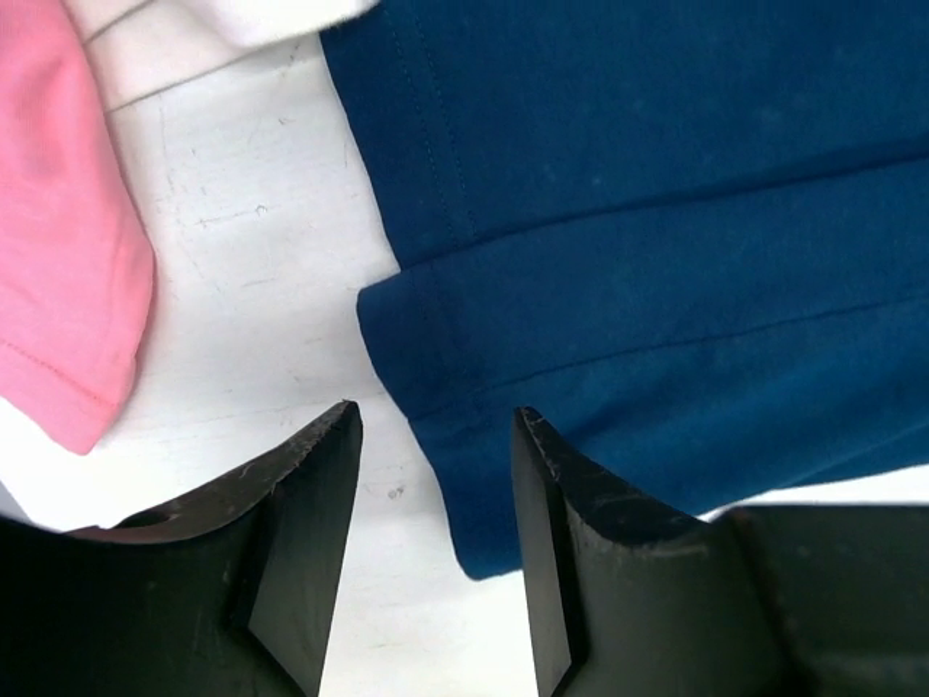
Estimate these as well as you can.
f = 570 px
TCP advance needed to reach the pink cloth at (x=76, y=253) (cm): 4.8
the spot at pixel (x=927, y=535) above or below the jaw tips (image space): below
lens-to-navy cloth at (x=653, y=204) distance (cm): 15.6
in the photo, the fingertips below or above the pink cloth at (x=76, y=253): below
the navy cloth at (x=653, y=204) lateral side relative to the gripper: right
